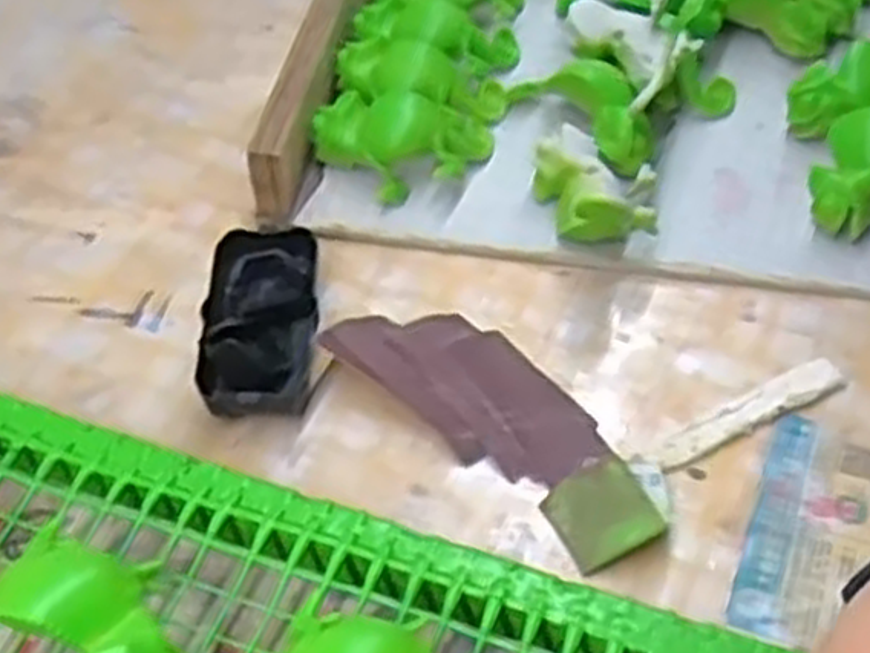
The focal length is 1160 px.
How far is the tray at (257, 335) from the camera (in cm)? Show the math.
Edge pixels: (268, 232), (251, 415)
Actual size ≈ 9.0 cm
Size in the image = sqrt((268 - 251)^2 + (415 - 232)^2) = 184 px
Distance = focal length * actual size / size in the image = 1160 * 9.0 / 184 = 56.7 cm
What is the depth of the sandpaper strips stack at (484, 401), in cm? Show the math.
Edge pixels: (352, 318), (556, 486)
Actual size ≈ 12.6 cm
Size in the image = sqrt((556 - 352)^2 + (486 - 318)^2) = 264 px
Distance = focal length * actual size / size in the image = 1160 * 12.6 / 264 = 55.4 cm
